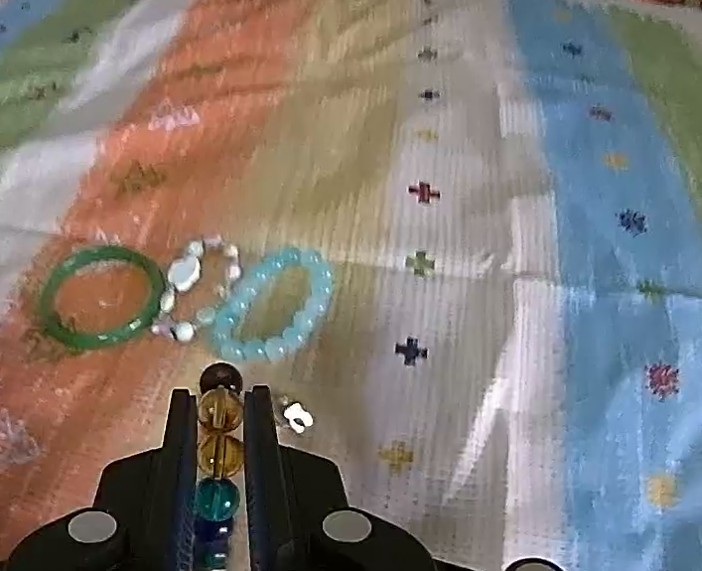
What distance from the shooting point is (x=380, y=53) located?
0.49 m

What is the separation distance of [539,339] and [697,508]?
0.13 m

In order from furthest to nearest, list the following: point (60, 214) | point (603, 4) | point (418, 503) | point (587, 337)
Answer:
point (603, 4), point (60, 214), point (587, 337), point (418, 503)

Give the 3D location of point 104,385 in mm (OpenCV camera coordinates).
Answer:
(-124, 52, 291)

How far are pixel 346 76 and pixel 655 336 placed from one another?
0.30m

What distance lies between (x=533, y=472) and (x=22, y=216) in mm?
348

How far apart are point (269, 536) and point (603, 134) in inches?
16.83

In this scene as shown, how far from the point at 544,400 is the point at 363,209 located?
0.517 ft

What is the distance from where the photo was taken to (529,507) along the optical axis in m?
0.26

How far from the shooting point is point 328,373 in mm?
300

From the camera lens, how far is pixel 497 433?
0.921ft

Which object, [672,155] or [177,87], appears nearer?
[672,155]

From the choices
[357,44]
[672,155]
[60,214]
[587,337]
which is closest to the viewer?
[587,337]

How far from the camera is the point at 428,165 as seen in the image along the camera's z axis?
1.299 ft

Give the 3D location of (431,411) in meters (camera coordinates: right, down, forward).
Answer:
(0.040, 0.060, 0.287)

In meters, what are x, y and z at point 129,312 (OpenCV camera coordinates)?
(-0.122, 0.015, 0.323)

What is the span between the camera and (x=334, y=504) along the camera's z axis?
9.1cm

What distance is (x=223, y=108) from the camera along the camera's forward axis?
0.44 metres

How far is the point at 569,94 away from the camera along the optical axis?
0.46m

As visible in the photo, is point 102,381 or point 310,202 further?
point 310,202

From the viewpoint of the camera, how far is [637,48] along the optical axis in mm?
525

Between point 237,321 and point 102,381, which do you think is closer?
point 102,381

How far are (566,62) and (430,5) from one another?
0.474ft
